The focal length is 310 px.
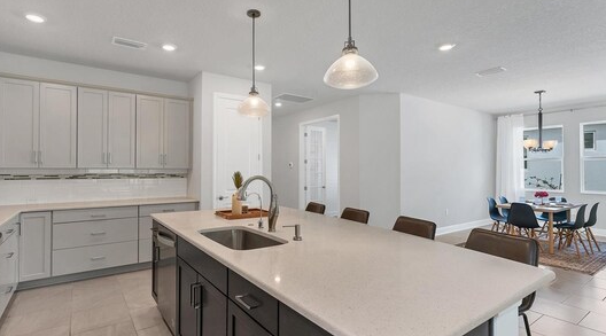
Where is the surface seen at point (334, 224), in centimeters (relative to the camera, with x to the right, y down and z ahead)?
(24, 44, 245)

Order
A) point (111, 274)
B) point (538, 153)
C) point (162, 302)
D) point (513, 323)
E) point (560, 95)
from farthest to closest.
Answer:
point (538, 153), point (560, 95), point (111, 274), point (162, 302), point (513, 323)

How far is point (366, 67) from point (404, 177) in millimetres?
4050

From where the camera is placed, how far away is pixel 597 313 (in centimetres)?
296

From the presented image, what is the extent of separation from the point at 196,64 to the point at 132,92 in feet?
3.12

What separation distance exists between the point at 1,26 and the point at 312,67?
3212mm

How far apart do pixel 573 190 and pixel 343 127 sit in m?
5.03

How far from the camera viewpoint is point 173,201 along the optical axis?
156 inches

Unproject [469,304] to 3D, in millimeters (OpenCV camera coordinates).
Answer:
(530, 437, 1020)

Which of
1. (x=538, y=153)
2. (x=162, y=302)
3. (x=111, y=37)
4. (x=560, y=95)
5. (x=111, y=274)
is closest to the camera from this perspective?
(x=162, y=302)

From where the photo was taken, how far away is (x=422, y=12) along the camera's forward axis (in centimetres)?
272

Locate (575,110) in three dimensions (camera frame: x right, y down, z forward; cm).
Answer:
(554, -117, 671)

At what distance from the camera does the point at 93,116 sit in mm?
3726

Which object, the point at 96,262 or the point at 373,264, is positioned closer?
the point at 373,264

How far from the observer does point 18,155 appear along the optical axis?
10.8 feet

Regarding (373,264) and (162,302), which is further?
(162,302)

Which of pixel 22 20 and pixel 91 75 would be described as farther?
pixel 91 75

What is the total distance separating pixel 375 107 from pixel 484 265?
4402 millimetres

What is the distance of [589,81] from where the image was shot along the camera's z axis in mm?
4938

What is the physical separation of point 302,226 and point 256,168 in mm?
2335

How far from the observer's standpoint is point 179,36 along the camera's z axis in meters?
3.06

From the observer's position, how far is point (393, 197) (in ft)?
18.3

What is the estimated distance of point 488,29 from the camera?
122 inches
